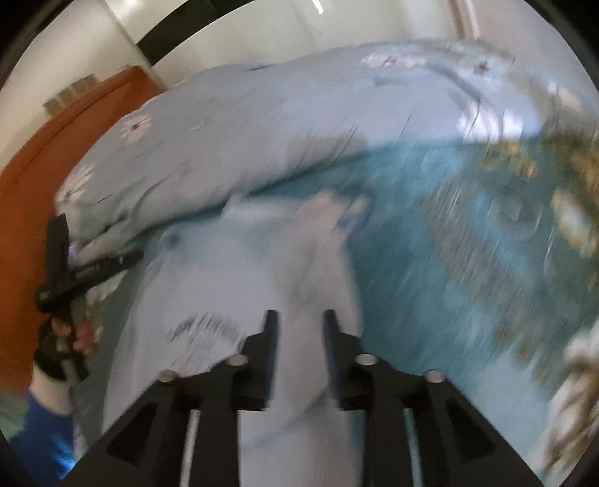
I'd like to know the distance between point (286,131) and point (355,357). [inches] About 12.3 inches
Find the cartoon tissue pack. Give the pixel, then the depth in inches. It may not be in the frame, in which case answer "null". null
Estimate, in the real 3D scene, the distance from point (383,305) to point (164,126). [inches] About 34.0 inches
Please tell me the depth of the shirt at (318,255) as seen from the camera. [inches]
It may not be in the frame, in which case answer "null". About 8.7 inches
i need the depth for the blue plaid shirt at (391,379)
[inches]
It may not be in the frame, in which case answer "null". null
